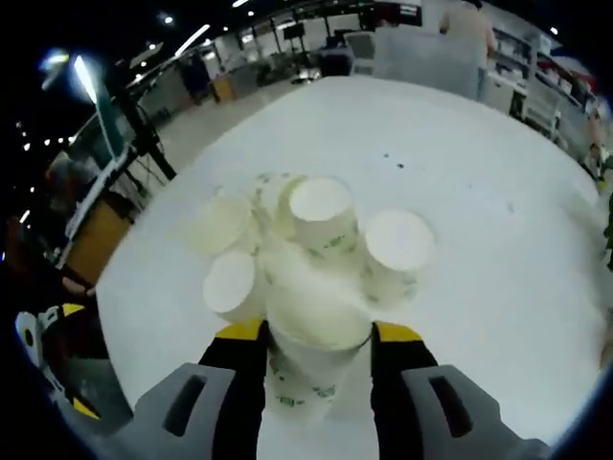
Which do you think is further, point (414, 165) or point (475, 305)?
point (414, 165)

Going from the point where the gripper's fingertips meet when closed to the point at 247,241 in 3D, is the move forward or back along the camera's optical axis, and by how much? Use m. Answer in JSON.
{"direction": "forward", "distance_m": 0.037}

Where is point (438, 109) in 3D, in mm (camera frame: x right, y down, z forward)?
(344, -349, 418)

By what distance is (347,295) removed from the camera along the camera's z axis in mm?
198

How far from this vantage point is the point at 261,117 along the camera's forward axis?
54.2 cm

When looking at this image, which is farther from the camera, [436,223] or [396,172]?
[396,172]

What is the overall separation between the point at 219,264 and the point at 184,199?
0.315m

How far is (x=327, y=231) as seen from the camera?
16.2cm

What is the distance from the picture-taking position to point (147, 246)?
30.7cm

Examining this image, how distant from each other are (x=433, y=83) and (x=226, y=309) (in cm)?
94.0

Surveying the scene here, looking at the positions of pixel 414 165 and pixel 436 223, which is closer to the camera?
pixel 436 223

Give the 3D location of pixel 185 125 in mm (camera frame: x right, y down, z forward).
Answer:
(-3166, -2620, 3647)

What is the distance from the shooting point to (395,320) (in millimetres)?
174

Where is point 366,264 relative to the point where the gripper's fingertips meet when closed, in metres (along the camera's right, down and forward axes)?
(0.025, -0.032, 0.016)

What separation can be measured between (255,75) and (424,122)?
5116mm

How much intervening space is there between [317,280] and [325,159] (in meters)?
0.217

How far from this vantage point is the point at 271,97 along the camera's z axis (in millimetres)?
3201

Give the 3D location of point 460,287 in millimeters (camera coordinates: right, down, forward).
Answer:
(156, 58, 174)

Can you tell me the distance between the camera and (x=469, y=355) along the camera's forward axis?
0.130m

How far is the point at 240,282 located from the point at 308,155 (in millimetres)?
283

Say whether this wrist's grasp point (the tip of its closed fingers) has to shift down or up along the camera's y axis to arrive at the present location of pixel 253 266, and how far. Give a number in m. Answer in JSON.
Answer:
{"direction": "up", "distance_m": 0.031}

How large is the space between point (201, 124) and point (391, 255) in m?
4.595

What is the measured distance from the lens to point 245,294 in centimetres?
13.0

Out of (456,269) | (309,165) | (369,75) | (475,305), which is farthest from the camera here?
(369,75)

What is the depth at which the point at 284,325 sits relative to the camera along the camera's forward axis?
0.092m

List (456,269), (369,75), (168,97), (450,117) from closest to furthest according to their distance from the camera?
(456,269) → (450,117) → (369,75) → (168,97)

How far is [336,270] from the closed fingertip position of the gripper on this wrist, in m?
0.090
